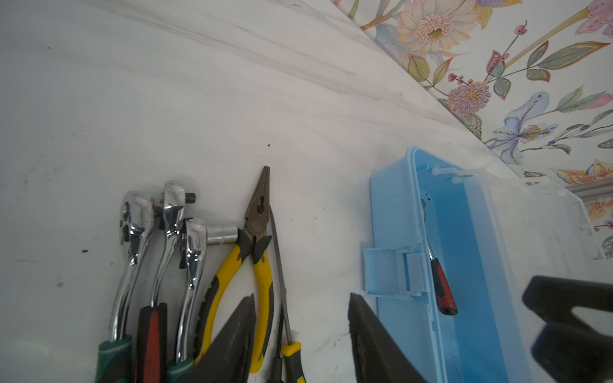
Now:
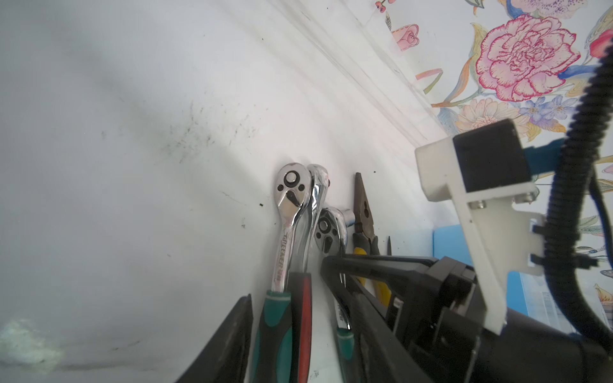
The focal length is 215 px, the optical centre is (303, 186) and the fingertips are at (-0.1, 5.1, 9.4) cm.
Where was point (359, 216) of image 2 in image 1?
[248, 212]
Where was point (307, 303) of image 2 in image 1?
[154, 339]
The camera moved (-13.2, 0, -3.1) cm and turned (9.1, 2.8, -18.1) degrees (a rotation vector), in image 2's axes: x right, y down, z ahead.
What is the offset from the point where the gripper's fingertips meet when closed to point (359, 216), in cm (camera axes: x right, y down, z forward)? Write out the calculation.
Same point in image 1: (248, 212)
Lens distortion: small
With the camera's turn undone = (248, 212) rotated by (-9.1, -2.8, 18.1) degrees = (224, 227)
Shift in x = 224 - 359 = -135 px
Pixels from centre = 224 - 303 = -79 px
Depth = (focal length * move right - pixels from centre * move ahead) / shift = (215 * (-13.2) - (-79) * (-3.1)) / (-135) = (-2838 - 244.9) / (-135) = -3082.9 / (-135) = 22.8 cm
Right of the camera ~ 5.9 cm
Down from the camera ~ 3.0 cm
Offset = (right, down, depth) - fingertips = (5.9, 3.0, 22.8) - (-0.1, 5.1, 9.4) = (6.0, -2.1, 13.4) cm
Would the fingertips close on that exact spot? no
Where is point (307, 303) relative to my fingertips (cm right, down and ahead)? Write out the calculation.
Same point in image 1: (154, 339)
Lens distortion: small
With the camera's turn undone = (154, 339) rotated by (-9.1, -2.8, 18.1) degrees = (64, 337)
Shift in x = 64 - 307 = -243 px
Pixels from centre = 64 - 303 = -239 px
Depth = (focal length * move right - pixels from centre * move ahead) / shift = (215 * (-13.2) - (-239) * (-3.1)) / (-243) = (-2838 - 740.9) / (-243) = -3578.9 / (-243) = 14.7 cm
Right of the camera ~ 0.3 cm
Down from the camera ~ 7.5 cm
Offset = (right, down, depth) - fingertips = (0.3, 7.5, 14.7) - (-0.1, 5.1, 9.4) = (0.4, 2.4, 5.3) cm
Would the fingertips close on that exact spot? no
